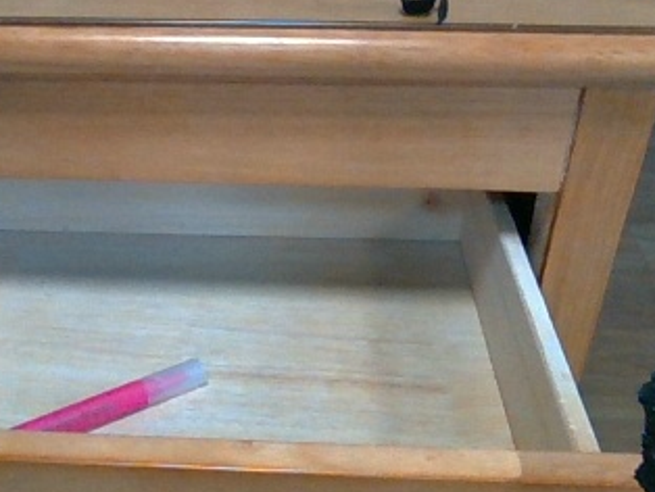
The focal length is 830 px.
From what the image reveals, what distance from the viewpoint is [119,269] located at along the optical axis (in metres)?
0.53

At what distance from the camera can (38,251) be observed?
54.2 cm

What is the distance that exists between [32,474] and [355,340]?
238 mm

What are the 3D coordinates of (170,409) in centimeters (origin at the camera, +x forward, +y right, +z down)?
(44.4, -8.4, 8.7)

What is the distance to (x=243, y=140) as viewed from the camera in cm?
41.0

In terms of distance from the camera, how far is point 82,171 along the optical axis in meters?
0.42

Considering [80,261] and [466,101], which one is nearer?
[466,101]

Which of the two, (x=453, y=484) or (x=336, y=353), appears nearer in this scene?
(x=453, y=484)

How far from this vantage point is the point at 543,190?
434 mm

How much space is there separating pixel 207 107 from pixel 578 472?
226 millimetres

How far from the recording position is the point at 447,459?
0.973 feet

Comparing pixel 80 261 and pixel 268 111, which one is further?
pixel 80 261

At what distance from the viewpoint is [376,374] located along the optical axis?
0.47m

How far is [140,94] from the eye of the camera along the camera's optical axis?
15.49 inches

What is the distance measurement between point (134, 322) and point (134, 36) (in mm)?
192

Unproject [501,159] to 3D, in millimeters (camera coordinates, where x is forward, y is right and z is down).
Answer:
(420, 85, -44)

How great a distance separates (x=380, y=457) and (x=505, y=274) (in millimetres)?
192
